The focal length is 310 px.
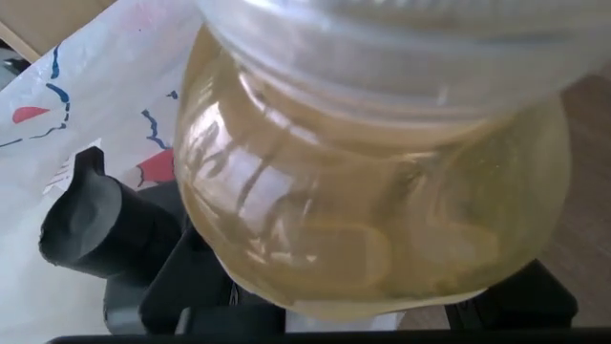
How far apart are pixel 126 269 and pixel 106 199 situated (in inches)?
0.95

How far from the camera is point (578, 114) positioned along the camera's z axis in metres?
0.227

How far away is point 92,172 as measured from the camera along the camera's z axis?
10.8cm

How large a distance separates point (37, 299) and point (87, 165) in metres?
0.121

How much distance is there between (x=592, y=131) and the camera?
0.713 feet

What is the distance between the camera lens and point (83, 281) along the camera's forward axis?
187 mm

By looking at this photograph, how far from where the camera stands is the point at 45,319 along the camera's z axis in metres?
0.174

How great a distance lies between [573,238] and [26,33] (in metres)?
0.634

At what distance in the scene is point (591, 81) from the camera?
23.8cm

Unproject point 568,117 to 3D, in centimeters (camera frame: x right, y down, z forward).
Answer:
(19.2, -3.9, 22.8)

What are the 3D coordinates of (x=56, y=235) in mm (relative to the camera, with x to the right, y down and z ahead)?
(-77, 20, 97)

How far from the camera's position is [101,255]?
93mm

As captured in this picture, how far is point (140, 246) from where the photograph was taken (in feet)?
0.333

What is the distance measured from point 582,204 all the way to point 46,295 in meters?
0.322

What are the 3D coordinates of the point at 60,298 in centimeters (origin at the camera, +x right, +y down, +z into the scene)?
(-14.1, 7.4, 18.0)

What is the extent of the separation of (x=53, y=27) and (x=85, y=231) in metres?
0.493

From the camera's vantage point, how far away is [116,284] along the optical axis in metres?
0.109
